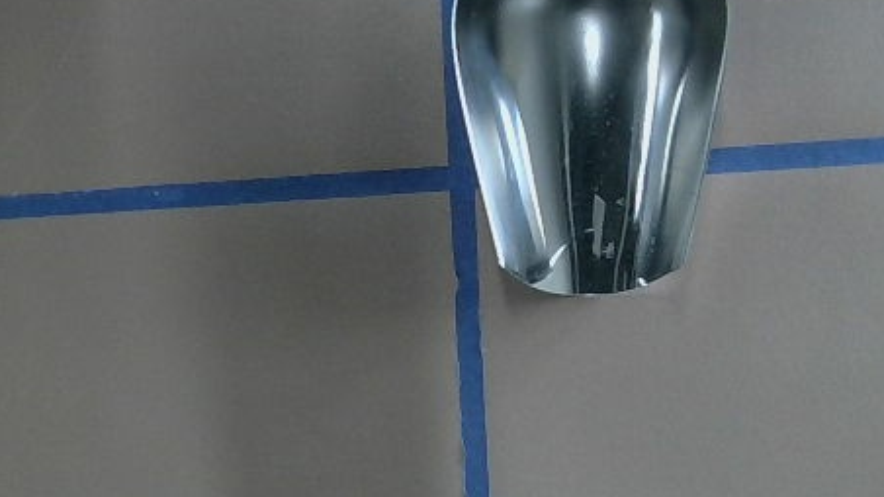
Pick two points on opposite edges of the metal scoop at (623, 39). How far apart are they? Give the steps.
Physical size ≈ 9.6 cm
Edge pixels: (452, 39), (726, 39)
Size in pixels = 726 − 452 = 274 px
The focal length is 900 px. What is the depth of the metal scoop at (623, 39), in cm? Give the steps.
Distance = focal length × physical size / size in pixels = 900 × 9.6 / 274 = 31.5 cm
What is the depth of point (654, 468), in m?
0.35
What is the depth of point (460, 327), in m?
0.36
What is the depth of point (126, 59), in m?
0.38
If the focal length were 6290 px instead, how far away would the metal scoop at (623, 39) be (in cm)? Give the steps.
Distance = focal length × physical size / size in pixels = 6290 × 9.6 / 274 = 220.4 cm
